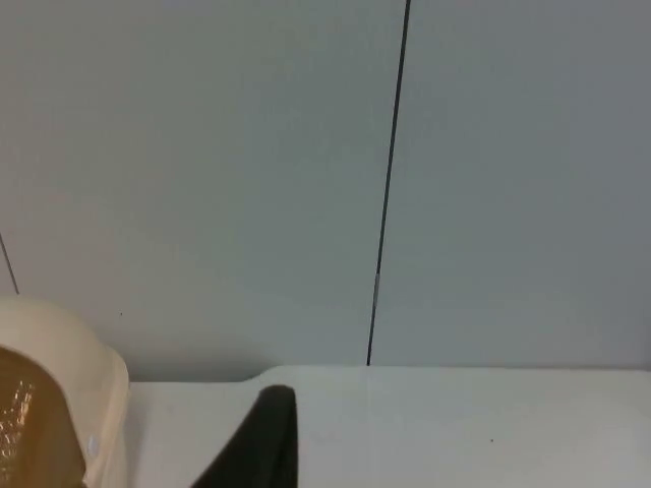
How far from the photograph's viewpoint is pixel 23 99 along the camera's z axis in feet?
1.793

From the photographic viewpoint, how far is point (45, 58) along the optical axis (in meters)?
0.525

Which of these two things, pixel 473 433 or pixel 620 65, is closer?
pixel 620 65

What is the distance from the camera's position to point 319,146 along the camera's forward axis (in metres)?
0.581

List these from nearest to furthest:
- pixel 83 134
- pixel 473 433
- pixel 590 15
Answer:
pixel 590 15, pixel 83 134, pixel 473 433

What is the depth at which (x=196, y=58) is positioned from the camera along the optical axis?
52.7 centimetres

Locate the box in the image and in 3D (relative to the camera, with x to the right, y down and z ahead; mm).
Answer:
(97, 407), at (-194, 125, 534)

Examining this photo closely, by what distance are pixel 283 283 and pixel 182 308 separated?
12.0 centimetres

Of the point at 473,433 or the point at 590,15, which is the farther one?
the point at 473,433

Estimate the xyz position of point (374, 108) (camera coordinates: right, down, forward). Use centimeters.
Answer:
(4.5, -13.8, 55.8)

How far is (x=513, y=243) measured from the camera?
65.8 cm

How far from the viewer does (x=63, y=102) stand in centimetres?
54.9

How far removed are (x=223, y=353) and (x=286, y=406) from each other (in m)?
0.661

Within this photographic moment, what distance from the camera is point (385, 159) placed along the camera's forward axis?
0.591m

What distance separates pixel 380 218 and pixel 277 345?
0.215 m

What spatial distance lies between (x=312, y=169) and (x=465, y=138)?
0.478ft

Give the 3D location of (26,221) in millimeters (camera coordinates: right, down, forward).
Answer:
(-297, -41, 625)

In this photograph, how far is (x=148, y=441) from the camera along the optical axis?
2.180 ft
